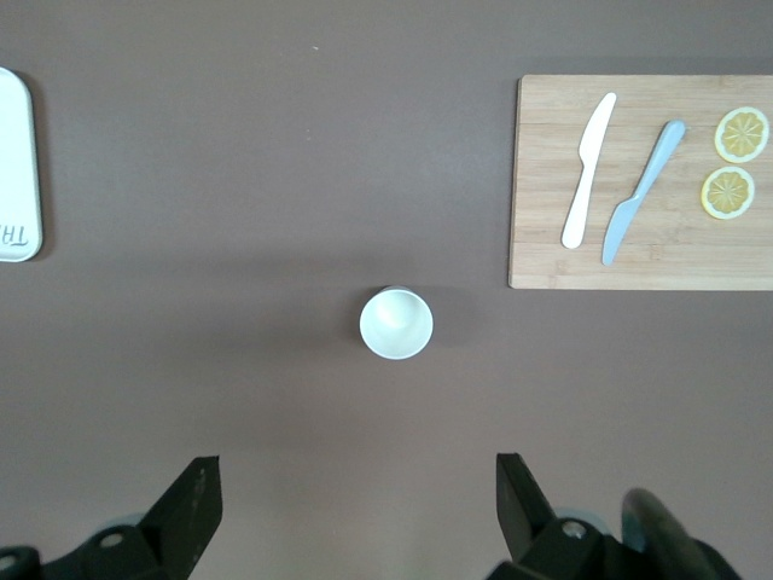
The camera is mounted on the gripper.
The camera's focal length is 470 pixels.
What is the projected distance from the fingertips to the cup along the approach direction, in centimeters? 39.7 centimeters
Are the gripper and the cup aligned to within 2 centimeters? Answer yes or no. No
